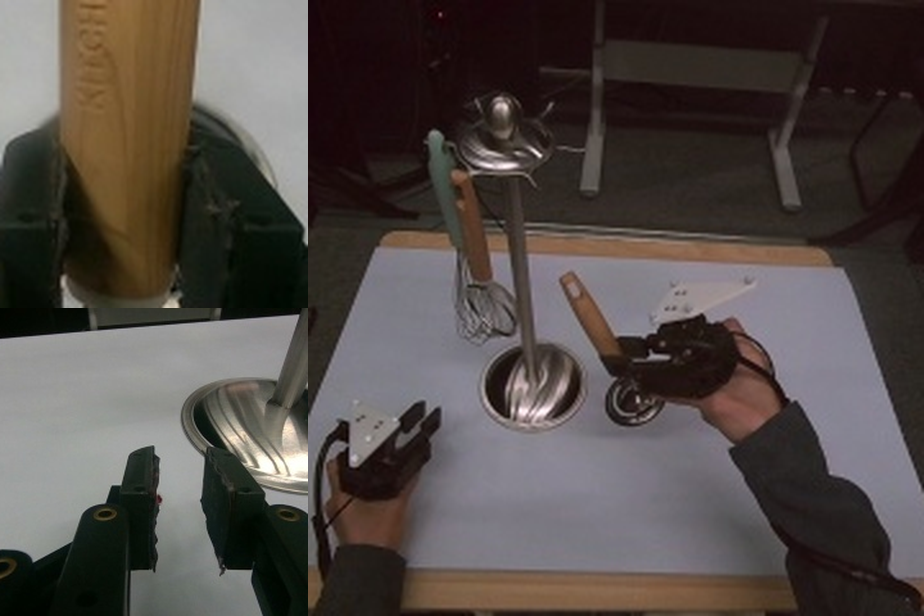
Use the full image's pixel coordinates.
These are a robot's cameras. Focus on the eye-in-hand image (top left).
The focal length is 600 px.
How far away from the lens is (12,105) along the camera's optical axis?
1.203ft

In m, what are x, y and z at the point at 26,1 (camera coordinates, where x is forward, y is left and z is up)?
(0.426, 0.094, 0.111)

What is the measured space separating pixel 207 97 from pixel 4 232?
12.41 inches

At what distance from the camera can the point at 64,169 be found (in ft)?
0.31

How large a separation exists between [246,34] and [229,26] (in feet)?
0.04

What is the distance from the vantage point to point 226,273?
3.14 inches

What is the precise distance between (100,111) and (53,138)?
0.046ft

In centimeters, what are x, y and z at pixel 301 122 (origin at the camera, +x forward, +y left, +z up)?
(37.5, -8.6, 1.9)

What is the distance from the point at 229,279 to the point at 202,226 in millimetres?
12

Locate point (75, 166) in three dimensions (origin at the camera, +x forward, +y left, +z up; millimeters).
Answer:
(96, 13, -2)

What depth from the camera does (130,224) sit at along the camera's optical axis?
9.8 centimetres

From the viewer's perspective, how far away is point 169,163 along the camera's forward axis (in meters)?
0.10

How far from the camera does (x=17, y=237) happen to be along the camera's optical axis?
0.07 m

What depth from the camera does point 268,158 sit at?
0.36m

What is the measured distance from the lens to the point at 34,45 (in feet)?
1.31

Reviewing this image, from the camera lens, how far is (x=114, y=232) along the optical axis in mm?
98

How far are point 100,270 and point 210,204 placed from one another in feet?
0.08
